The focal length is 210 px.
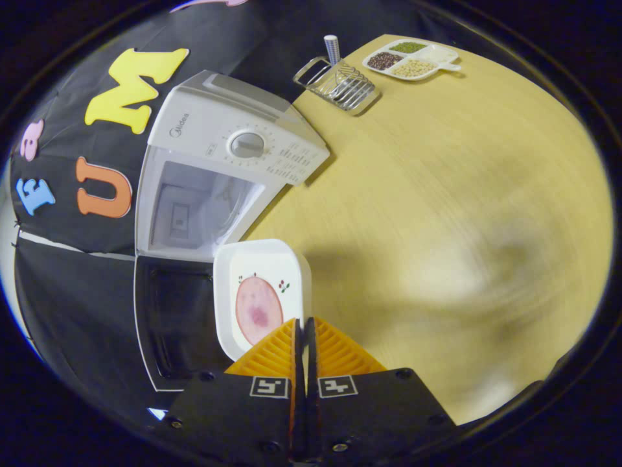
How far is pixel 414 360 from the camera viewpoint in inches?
6.42

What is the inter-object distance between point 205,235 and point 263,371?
18.78 inches

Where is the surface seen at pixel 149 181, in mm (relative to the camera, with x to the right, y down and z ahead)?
(-236, -90, 230)

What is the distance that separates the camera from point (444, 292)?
0.165m

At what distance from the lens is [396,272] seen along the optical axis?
0.687ft

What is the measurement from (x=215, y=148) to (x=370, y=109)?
9.31 inches

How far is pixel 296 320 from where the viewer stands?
5.26 inches

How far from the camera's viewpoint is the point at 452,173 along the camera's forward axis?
0.176 m

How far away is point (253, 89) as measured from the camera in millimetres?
294

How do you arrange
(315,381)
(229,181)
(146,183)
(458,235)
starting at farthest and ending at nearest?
1. (229,181)
2. (146,183)
3. (458,235)
4. (315,381)

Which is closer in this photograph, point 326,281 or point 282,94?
point 326,281

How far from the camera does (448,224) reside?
17.7 cm

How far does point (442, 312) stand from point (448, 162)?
0.578 ft

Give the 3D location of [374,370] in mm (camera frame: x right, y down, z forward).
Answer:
(32, 72, 75)

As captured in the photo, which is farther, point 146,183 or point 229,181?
point 229,181

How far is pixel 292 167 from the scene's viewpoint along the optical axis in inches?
11.12

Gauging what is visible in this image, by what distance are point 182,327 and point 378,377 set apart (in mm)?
463

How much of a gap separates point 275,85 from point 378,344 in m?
0.644

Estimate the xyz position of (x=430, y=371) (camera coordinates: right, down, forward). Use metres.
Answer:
(0.131, 0.163, 0.144)

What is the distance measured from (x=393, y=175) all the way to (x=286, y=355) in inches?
9.21

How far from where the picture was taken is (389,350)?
190 mm

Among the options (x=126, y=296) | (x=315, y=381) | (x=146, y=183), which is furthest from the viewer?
(x=126, y=296)

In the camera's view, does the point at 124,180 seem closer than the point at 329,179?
No
